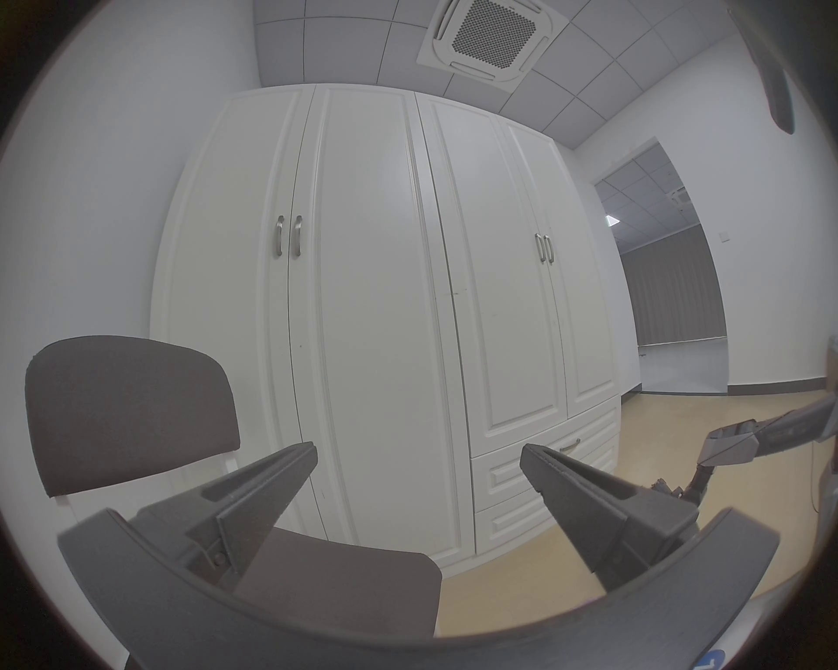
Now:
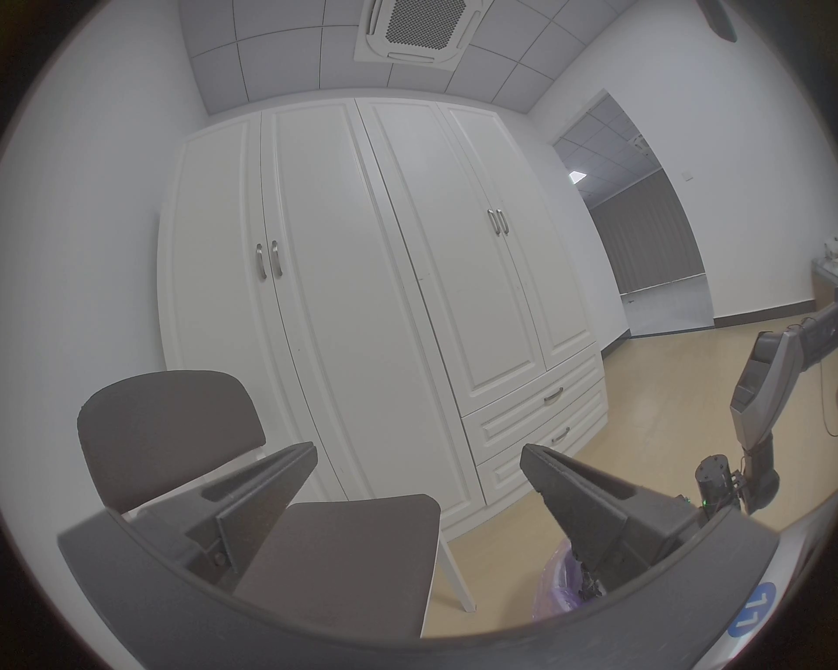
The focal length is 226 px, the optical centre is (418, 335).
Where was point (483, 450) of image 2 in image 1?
[486, 497]
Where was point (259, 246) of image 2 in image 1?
[281, 219]
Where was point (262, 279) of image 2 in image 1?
[276, 256]
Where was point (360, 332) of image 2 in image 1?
[376, 340]
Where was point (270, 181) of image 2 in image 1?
[310, 154]
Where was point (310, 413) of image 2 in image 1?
[300, 423]
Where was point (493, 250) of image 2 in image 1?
[535, 277]
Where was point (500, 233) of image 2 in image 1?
[545, 261]
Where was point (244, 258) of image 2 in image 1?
[261, 229]
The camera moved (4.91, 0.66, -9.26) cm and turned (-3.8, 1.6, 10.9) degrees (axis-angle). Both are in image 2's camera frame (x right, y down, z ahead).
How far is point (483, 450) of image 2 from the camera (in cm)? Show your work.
Match in image 1: (486, 497)
Lens distortion: too large to triangulate
Estimated depth: about 68.0 cm
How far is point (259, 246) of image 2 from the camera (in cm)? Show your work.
Match in image 1: (281, 219)
Lens distortion: too large to triangulate
Estimated depth: about 53.6 cm
